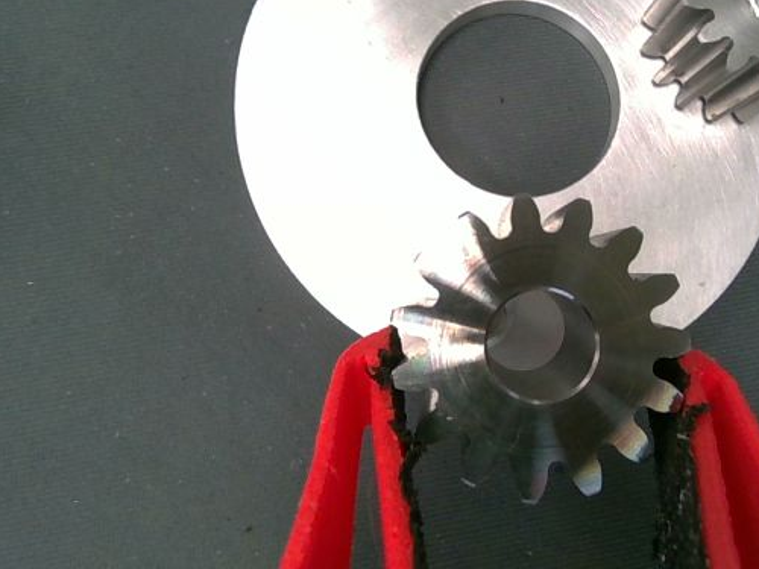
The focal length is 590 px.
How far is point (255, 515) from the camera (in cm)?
13.0
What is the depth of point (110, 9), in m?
0.142
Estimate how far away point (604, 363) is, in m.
0.080
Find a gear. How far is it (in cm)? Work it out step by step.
Location: (538, 386)
Edges: (460, 234), (629, 457)
Size in the image = √((629 − 460)² + (457 − 234)²) = 280 px
Physical size ≈ 3.9 cm
Distance from the camera = focal length × physical size / size in the image = 590 × 3.9 / 280 = 8.2 cm
